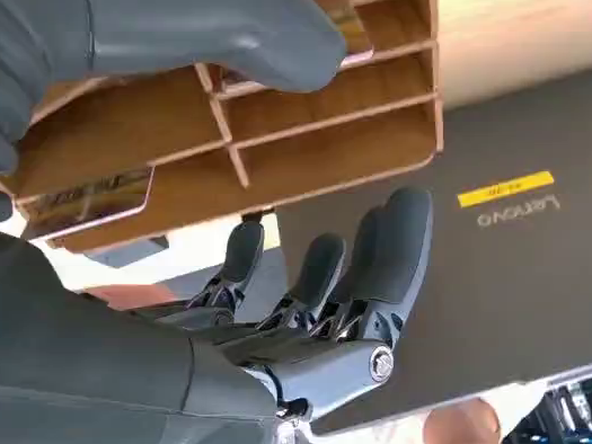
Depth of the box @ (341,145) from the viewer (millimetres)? The camera is 245 millimetres from the box @ (341,145).
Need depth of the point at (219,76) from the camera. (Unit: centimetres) 21.2 centimetres or so.
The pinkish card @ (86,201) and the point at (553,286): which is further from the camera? The point at (553,286) is the farther one.
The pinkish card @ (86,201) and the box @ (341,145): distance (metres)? About 0.118 metres, straight-line.
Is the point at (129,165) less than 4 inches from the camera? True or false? False.
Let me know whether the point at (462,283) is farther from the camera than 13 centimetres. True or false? True.
